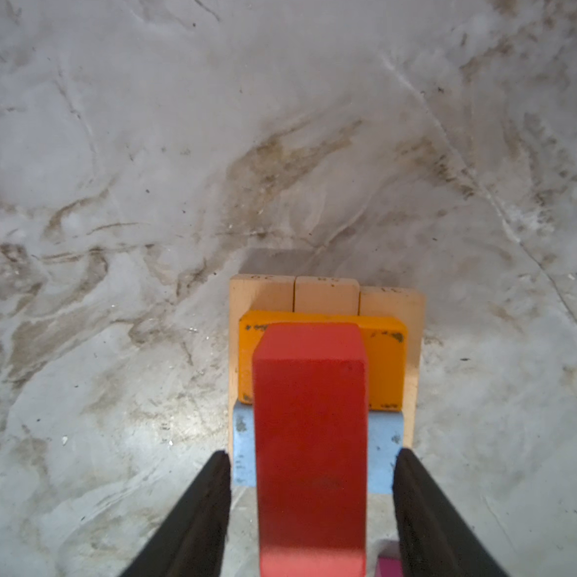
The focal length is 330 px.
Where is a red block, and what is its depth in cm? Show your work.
Pixel: (308, 362)
Edges: (256, 450), (366, 450)
Apparent size = 366 - 256 = 110 px
Real size: about 2.7 cm
Distance = focal length * real size / apparent size = 330 * 2.7 / 110 = 8.1 cm
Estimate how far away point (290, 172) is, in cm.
13.3
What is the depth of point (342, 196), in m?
0.134
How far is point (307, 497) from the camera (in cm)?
8.5
